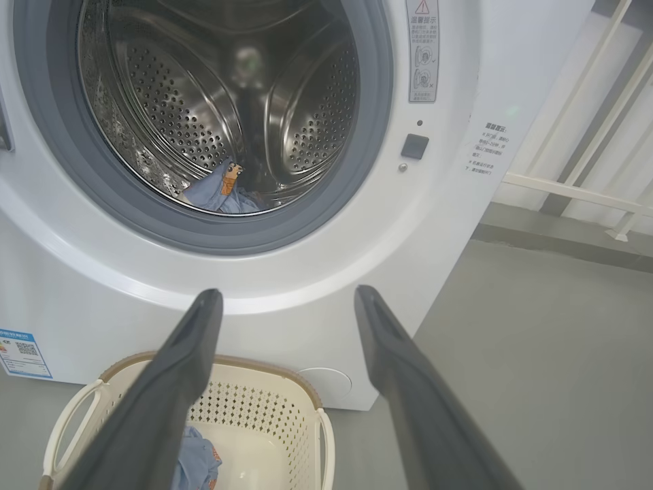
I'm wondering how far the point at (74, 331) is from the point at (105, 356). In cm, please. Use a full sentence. In the real scene, the point at (105, 356) and the point at (74, 331) are separated by 5.9 cm, point to point.
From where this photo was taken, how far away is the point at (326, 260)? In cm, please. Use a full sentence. The point at (326, 260) sits 39.8 cm from the camera.
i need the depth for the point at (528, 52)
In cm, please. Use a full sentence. The camera is separated from the point at (528, 52) by 28.0 cm.
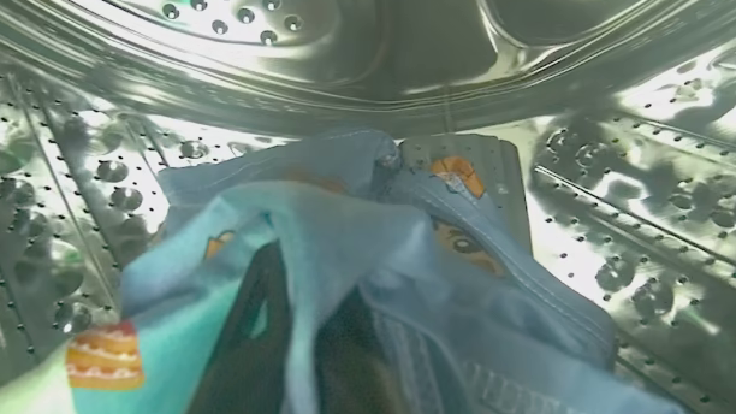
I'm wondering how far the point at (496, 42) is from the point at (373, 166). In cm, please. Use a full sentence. In the real scene, the point at (373, 166) and the point at (496, 42) are separated by 11.6 cm, point to point.
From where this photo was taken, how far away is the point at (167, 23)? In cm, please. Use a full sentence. The point at (167, 23) sits 29.6 cm from the camera.
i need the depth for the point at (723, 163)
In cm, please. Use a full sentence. The camera is separated from the point at (723, 163) by 25.5 cm.
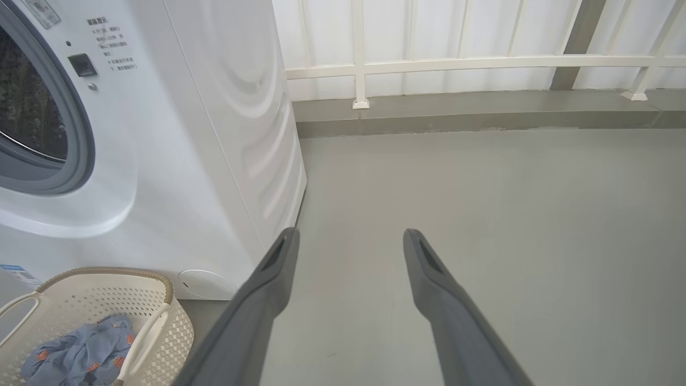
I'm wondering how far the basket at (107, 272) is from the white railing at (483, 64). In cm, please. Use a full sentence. In the real scene, the white railing at (483, 64) and the basket at (107, 272) are separated by 116.9 cm, point to point.
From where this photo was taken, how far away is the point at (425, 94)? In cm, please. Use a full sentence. The point at (425, 94) sits 107.3 cm from the camera.
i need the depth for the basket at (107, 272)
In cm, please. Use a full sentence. The camera is separated from the basket at (107, 272) by 46.0 cm.
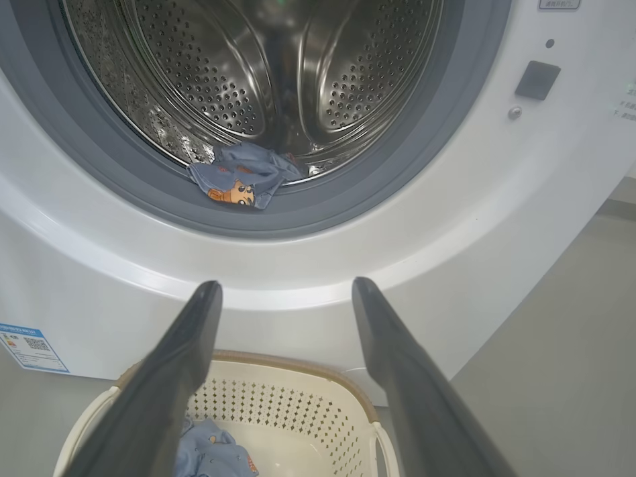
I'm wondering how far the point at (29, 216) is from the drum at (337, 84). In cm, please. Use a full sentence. In the real scene, the drum at (337, 84) and the point at (29, 216) are separated by 48.1 cm, point to point.
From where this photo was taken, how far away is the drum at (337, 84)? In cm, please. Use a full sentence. The drum at (337, 84) sits 56.2 cm from the camera.
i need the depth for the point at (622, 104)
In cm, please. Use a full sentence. The camera is separated from the point at (622, 104) by 21.1 cm.
